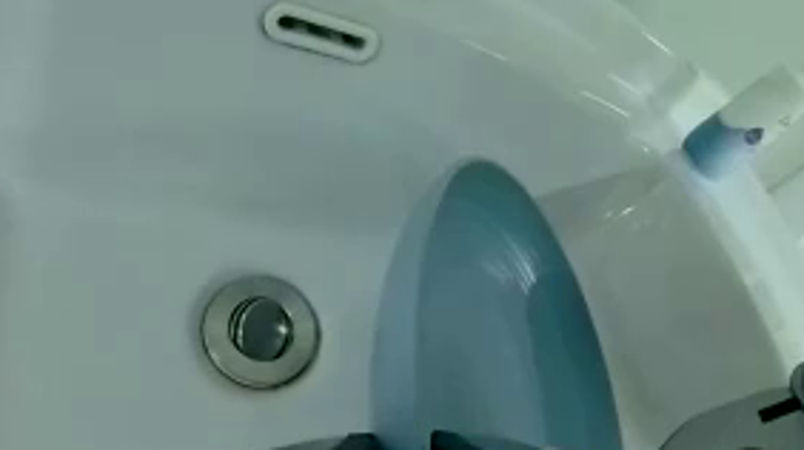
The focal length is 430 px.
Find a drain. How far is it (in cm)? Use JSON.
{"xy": [260, 334], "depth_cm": 21.8}
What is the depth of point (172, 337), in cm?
19.5
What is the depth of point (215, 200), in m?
0.227
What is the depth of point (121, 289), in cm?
19.2
